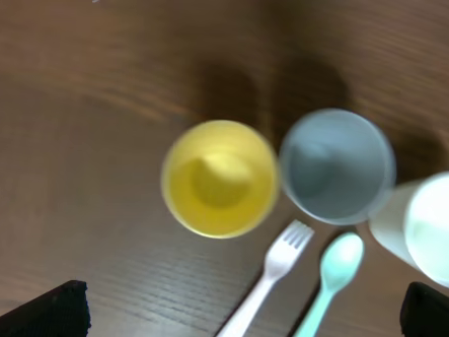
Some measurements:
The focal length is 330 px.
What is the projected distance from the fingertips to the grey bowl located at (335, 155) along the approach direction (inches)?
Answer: 8.4 inches.
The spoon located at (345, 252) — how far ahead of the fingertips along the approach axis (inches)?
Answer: 6.9 inches.
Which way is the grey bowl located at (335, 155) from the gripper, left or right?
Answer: Right.
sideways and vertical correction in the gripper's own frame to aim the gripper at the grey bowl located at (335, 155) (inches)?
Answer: Right 3.5 inches; down 1.5 inches.
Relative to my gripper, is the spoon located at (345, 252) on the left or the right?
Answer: Right.
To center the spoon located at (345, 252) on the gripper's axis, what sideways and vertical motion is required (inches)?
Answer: Right 3.9 inches; down 4.7 inches.
